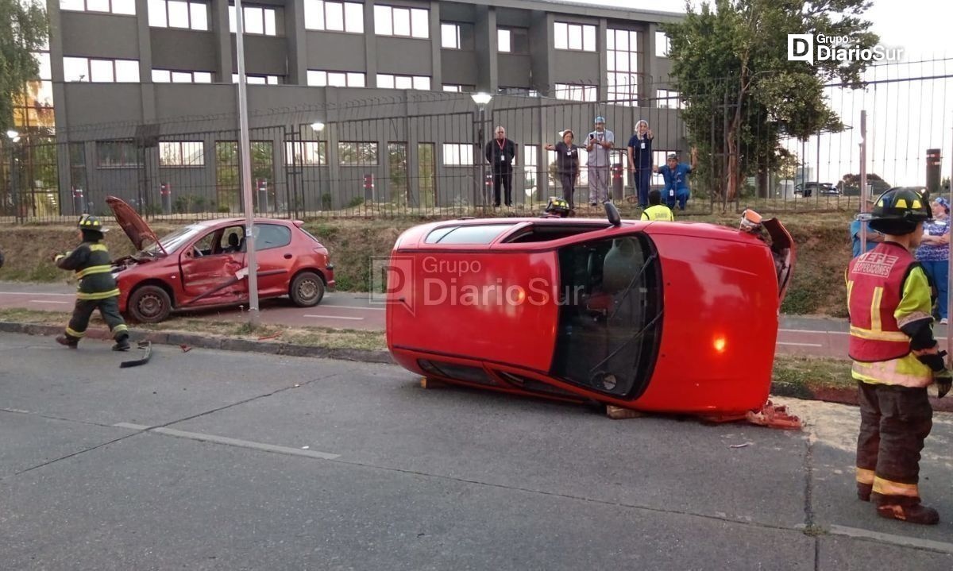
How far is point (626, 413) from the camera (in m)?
5.98
